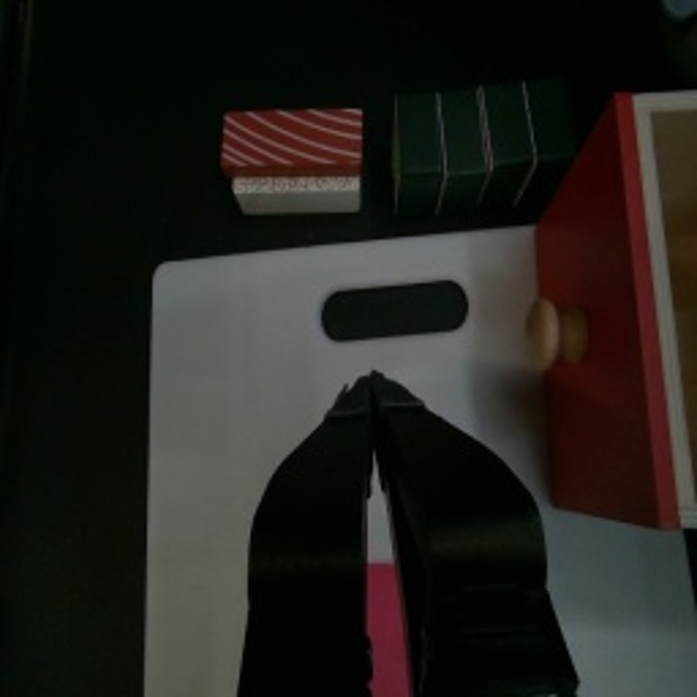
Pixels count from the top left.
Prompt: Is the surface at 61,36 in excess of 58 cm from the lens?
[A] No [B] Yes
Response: A

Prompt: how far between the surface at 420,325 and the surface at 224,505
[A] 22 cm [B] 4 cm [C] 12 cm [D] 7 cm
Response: C

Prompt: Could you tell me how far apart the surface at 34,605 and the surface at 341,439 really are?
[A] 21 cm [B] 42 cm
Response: A

